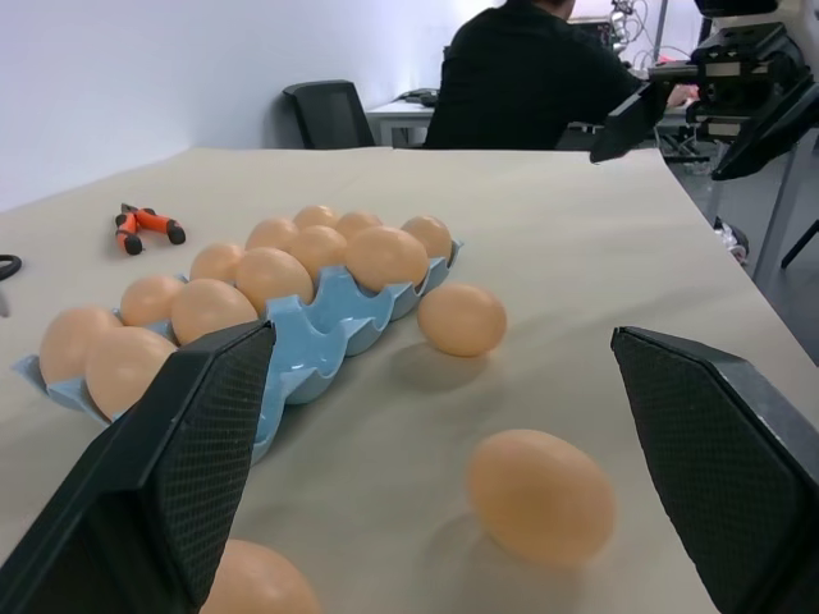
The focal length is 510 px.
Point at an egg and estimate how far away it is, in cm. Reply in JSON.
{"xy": [544, 502], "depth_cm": 15.4}
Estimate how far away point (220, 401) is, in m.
0.075
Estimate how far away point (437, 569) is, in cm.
16.8
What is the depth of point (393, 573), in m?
0.167
